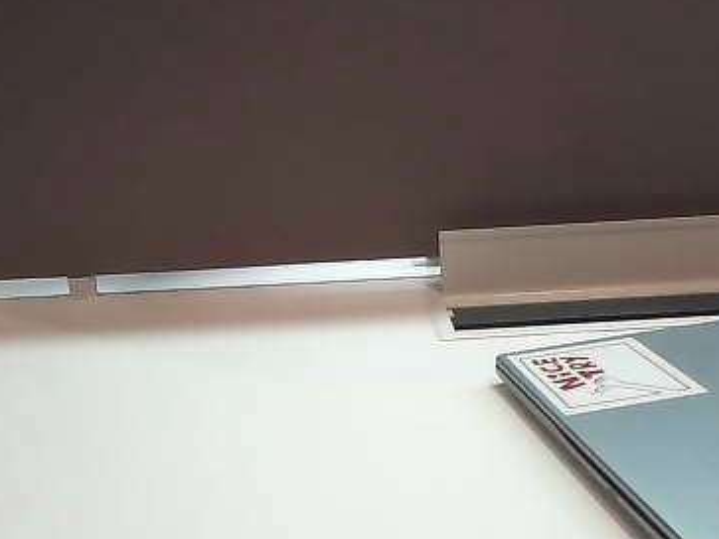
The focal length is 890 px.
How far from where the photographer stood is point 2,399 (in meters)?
0.613

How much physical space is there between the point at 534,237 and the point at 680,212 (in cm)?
13.8

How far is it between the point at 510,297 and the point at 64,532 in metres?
0.436

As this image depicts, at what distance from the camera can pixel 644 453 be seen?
45.9cm

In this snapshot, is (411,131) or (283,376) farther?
(411,131)

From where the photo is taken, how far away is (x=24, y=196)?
767 millimetres

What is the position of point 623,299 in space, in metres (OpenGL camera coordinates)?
(0.223, -0.025, -0.753)

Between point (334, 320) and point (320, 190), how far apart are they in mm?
120

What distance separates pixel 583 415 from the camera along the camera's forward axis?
50.3 cm

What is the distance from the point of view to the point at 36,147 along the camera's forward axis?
75.1 cm

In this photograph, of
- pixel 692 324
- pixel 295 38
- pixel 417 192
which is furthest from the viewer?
pixel 417 192

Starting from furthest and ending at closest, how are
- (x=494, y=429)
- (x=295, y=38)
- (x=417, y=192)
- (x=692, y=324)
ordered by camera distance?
(x=417, y=192), (x=295, y=38), (x=692, y=324), (x=494, y=429)

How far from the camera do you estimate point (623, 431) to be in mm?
482

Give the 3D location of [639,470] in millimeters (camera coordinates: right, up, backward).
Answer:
(141, -101, -442)

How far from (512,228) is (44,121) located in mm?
394

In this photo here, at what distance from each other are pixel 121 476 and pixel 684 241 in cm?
51.4

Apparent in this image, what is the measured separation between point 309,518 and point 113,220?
41.1 cm

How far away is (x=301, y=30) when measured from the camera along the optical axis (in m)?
0.723

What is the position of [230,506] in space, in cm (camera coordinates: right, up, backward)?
(-6.8, -12.5, -46.6)

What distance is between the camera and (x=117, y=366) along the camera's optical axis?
2.156 feet

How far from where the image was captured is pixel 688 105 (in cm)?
75.6

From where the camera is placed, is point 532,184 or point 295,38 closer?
point 295,38
